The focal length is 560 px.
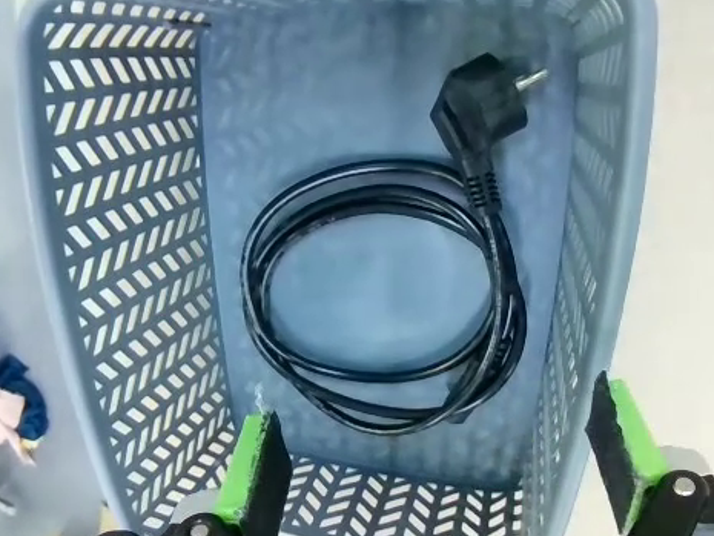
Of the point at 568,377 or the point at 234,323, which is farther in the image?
the point at 234,323

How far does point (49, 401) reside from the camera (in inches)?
74.04

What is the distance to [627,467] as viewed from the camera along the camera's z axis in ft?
0.35

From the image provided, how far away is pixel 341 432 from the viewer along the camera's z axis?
0.35 m

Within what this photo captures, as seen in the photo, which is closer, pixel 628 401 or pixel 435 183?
pixel 628 401

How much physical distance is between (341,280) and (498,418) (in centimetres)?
12.3

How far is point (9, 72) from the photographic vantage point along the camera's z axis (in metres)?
1.44

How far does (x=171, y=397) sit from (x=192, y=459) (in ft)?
0.18

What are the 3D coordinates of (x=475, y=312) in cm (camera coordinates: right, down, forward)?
(6.3, 2.4, 29.4)

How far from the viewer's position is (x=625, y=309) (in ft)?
0.88

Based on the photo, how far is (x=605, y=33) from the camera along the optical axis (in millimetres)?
158

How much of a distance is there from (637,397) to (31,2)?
0.35 meters

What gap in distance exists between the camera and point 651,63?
4.84 inches

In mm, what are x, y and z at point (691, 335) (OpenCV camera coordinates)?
(181, 35, 261)

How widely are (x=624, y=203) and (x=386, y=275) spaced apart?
0.17 metres

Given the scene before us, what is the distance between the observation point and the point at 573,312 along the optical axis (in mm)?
204

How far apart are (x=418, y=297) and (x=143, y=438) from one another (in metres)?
0.17

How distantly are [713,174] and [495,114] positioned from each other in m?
0.12

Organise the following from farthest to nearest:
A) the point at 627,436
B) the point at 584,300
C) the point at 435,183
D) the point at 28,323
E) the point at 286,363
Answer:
the point at 28,323 > the point at 286,363 > the point at 435,183 > the point at 584,300 > the point at 627,436

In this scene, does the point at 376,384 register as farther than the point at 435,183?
Yes

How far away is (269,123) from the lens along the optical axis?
0.951 feet

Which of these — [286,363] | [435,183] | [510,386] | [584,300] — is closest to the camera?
[584,300]

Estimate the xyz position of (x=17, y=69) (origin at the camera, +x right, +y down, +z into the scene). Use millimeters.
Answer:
(-136, -81, 185)
